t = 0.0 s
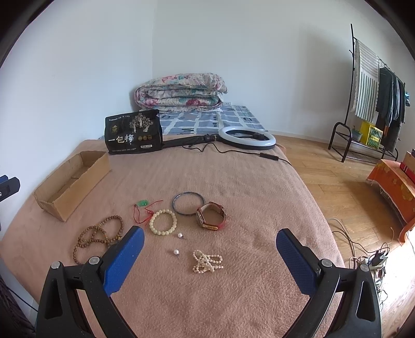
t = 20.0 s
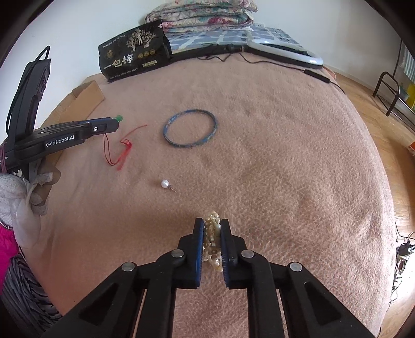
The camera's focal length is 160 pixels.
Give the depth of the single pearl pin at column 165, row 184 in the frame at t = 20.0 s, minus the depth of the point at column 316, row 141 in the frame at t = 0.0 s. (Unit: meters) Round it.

-1.5 metres

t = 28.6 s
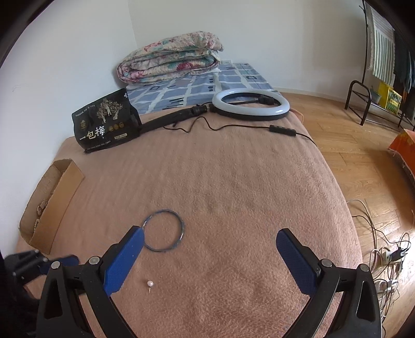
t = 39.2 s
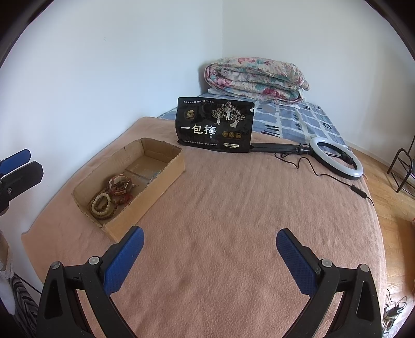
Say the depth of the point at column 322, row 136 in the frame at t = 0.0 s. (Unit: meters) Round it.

1.7 metres

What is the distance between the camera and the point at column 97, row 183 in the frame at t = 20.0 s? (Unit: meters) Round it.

0.2 metres

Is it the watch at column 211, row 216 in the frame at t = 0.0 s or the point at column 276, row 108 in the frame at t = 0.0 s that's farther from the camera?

the point at column 276, row 108 in the frame at t = 0.0 s

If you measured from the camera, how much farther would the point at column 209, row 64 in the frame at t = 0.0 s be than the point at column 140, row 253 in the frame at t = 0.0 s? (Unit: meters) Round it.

1.1 metres

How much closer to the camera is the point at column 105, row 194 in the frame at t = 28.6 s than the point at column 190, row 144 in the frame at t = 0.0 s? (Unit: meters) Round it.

0.3 metres

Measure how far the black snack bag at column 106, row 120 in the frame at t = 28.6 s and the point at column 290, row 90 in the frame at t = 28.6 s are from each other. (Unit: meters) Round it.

1.7 metres

